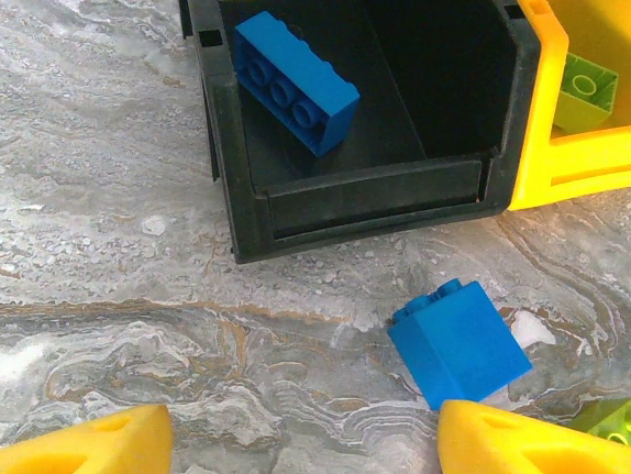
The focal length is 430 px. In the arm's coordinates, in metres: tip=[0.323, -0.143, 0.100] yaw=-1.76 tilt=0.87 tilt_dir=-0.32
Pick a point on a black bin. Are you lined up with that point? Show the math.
Black bin: pixel (369, 204)
Going straight down, the gripper lands at: (271, 438)
Error right in the picture ≈ 0.034 m
Error up in the picture ≈ 0.085 m
Picture right, in the arm's axes = (cos(yaw), sin(yaw)) = (cos(-1.76), sin(-1.76)) = (-0.188, -0.982)
Picture up, in the arm's axes = (-sin(yaw), cos(yaw)) = (0.982, -0.188)
Move = error right × picture right + error up × picture up = 0.034 × (-0.188, -0.982) + 0.085 × (0.982, -0.188) = (0.077, -0.049) m
Goal = tip + move = (0.323, -0.143) + (0.077, -0.049) = (0.400, -0.192) m
Distance to move = √(0.077² + (-0.049)²) = 0.091 m
Lined up (within 0.02 m)? 0.091 ≥ 0.02, so no
